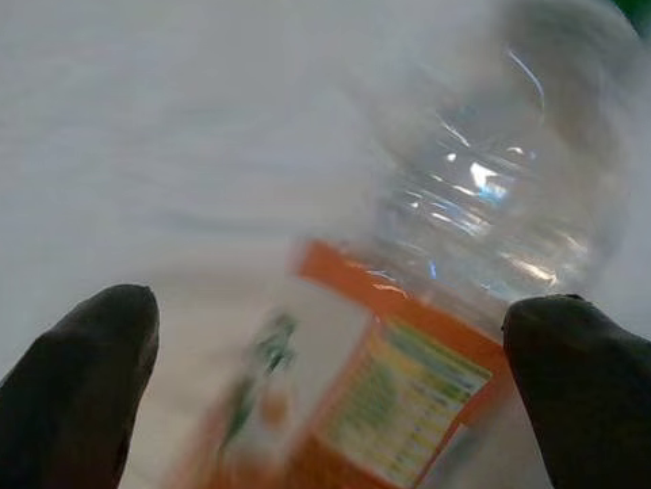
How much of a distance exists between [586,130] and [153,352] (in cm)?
9.6

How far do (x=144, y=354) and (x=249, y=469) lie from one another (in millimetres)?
49

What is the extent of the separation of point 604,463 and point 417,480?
4.6cm

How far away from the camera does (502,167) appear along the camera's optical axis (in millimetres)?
120

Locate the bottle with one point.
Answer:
[448, 285]

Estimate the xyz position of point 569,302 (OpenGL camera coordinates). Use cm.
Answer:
(4.1, -1.0, -9.4)

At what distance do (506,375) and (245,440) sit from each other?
0.060m

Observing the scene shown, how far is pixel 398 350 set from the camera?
112 mm

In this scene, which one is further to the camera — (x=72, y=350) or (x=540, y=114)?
(x=540, y=114)

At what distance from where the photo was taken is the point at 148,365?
0.306 ft

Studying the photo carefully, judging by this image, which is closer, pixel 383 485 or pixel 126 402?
pixel 126 402

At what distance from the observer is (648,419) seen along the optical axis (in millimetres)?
67

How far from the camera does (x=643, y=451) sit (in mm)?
67

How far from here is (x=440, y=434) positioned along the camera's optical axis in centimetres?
11.0

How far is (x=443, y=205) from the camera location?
0.408 ft

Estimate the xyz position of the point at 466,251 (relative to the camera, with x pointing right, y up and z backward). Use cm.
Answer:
(3.0, -0.2, -12.0)

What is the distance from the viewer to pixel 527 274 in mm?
116

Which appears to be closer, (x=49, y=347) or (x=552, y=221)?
(x=49, y=347)
